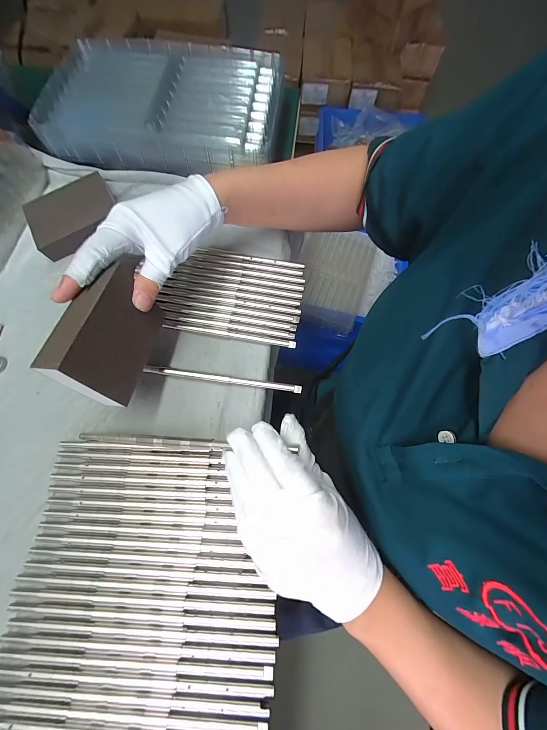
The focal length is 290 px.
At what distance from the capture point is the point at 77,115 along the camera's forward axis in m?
0.357

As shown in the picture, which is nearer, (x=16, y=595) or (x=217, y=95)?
(x=16, y=595)

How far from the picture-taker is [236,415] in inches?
11.44

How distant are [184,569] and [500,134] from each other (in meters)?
0.376

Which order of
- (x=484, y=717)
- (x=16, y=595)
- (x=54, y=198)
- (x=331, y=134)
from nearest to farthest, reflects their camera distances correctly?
(x=484, y=717) < (x=16, y=595) < (x=54, y=198) < (x=331, y=134)

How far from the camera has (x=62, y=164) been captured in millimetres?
373

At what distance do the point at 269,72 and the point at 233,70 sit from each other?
4.6cm

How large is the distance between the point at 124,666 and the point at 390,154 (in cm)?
47.4

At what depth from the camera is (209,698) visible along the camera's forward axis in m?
0.217

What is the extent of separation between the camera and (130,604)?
0.775ft

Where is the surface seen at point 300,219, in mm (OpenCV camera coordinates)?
(30, -161, 325)

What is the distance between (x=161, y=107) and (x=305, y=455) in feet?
1.424

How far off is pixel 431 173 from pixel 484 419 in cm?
18.3

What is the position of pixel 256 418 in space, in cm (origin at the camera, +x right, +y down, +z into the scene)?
(-1.7, 5.3, 29.1)

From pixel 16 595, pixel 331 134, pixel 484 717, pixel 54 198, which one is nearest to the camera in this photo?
pixel 484 717

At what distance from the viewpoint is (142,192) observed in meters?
0.370

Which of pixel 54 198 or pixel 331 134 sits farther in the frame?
pixel 331 134

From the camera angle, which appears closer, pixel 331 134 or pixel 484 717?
pixel 484 717

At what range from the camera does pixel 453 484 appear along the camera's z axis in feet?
0.588

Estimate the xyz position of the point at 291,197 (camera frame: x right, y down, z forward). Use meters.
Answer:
(0.018, -0.171, 0.302)

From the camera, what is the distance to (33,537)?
254 mm

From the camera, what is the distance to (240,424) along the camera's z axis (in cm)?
28.7

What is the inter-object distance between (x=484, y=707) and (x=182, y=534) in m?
0.237
